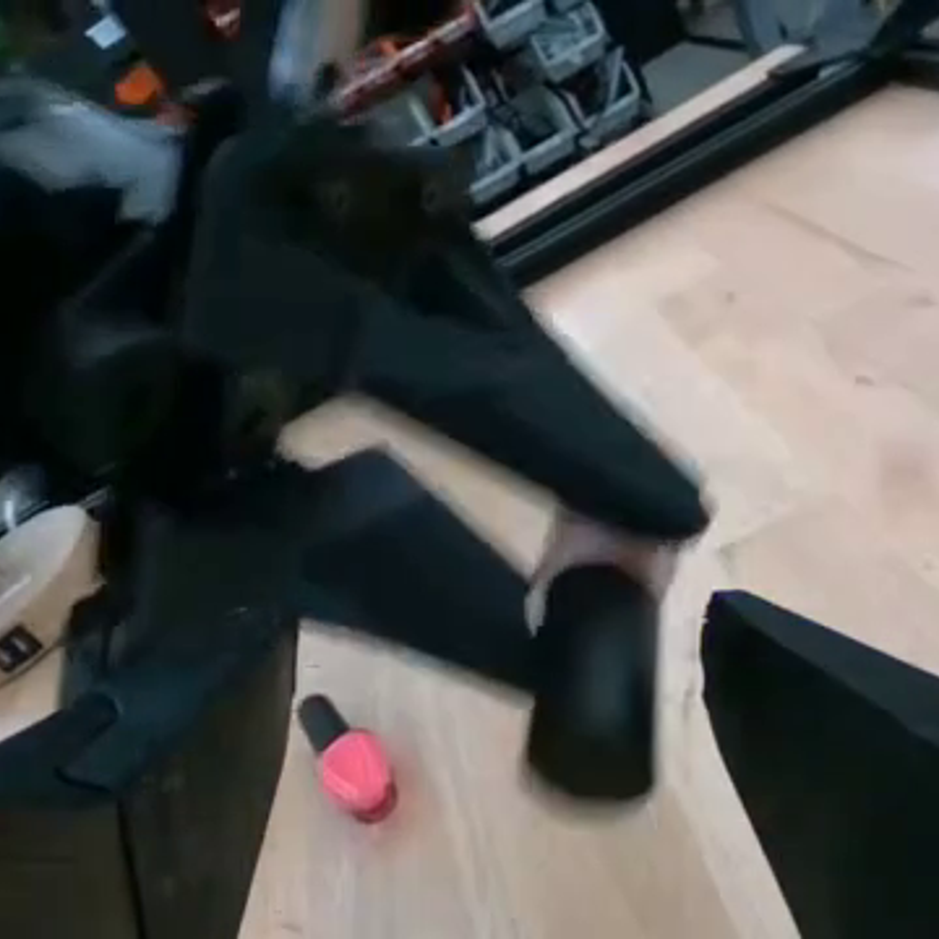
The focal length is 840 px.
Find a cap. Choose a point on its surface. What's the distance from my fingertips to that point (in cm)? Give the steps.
Where the fingertips would meet: pixel (492, 618), depth ~ 10.9 cm
Cap: pixel (596, 684), depth ~ 9.8 cm
Forward = object depth - fingertip depth = 9.8 - 10.9 = -1.1 cm
Right of the fingertips ~ 1.1 cm
Down from the fingertips ~ 0.6 cm
Distance = sqrt(forward**2 + right**2 + down**2) = sqrt((-1.1)**2 + 1.1**2 + 0.6**2) = 1.7 cm
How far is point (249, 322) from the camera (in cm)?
11.6
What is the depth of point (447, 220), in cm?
13.8
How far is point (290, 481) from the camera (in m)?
0.158
